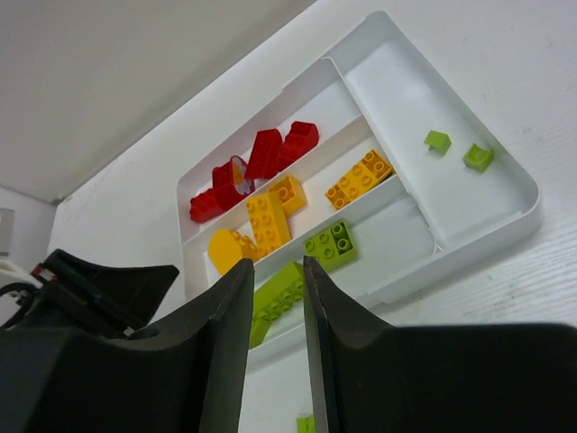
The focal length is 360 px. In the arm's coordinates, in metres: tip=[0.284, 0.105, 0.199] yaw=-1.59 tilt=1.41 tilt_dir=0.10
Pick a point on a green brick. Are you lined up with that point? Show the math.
Green brick: pixel (334, 248)
Where the gripper would land if it went straight down: (419, 330)
Gap right in the image ≈ -0.055 m
Gap up in the image ≈ 0.075 m
Image right, in the arm's axes = (cos(yaw), sin(yaw)) = (cos(-1.59), sin(-1.59)) = (-0.019, -1.000)
Image up, in the arm's axes = (-sin(yaw), cos(yaw)) = (1.000, -0.019)
Move = gap right * image right + gap up * image up = -0.055 * (-0.019, -1.000) + 0.075 * (1.000, -0.019) = (0.076, 0.054) m
New position = tip + move = (0.284, 0.105) + (0.076, 0.054) = (0.360, 0.159) m
Length of the move = sqrt(0.076^2 + 0.054^2) = 0.093 m
Lined up (within 0.02 m)? 0.093 >= 0.02, so no
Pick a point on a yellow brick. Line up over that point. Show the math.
Yellow brick: pixel (289, 188)
Where the gripper would land if it went straight down: (419, 330)
Gap right in the image ≈ -0.105 m
Gap up in the image ≈ 0.159 m
Image right, in the arm's axes = (cos(yaw), sin(yaw)) = (cos(-1.59), sin(-1.59)) = (-0.019, -1.000)
Image up, in the arm's axes = (-sin(yaw), cos(yaw)) = (1.000, -0.019)
Move = gap right * image right + gap up * image up = -0.105 * (-0.019, -1.000) + 0.159 * (1.000, -0.019) = (0.161, 0.102) m
New position = tip + move = (0.284, 0.105) + (0.161, 0.102) = (0.445, 0.207) m
Length of the move = sqrt(0.161^2 + 0.102^2) = 0.191 m
Lined up before moving (within 0.02 m)? 0.191 >= 0.02, so no
